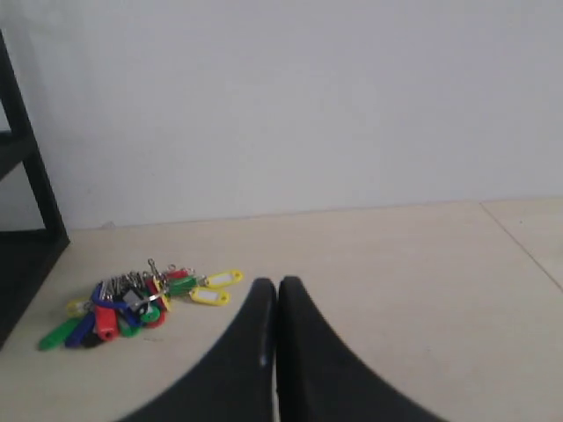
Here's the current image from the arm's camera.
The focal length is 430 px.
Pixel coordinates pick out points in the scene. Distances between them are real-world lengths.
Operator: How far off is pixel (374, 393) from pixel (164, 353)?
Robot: Approx. 442 mm.
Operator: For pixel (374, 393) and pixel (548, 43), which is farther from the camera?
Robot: Pixel (548, 43).
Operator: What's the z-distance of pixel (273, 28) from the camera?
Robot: Approx. 555 mm.
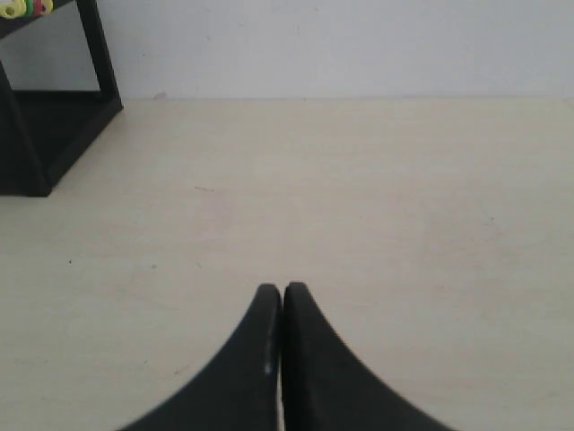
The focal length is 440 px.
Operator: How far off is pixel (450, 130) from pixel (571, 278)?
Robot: Approx. 264 mm.
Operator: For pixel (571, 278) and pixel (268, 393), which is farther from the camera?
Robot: Pixel (571, 278).
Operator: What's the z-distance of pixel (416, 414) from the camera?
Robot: Approx. 64 mm.
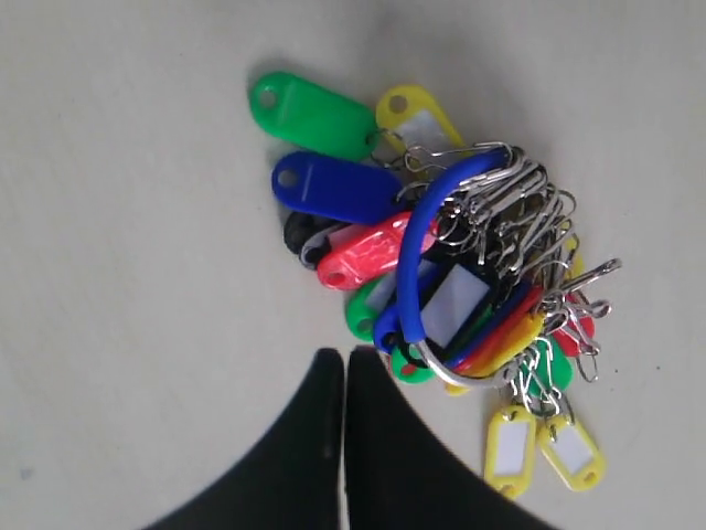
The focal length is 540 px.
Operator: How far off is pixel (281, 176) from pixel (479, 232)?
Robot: Approx. 73 mm.
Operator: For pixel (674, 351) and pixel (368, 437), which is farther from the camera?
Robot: Pixel (674, 351).
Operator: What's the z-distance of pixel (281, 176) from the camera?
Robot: Approx. 190 mm.
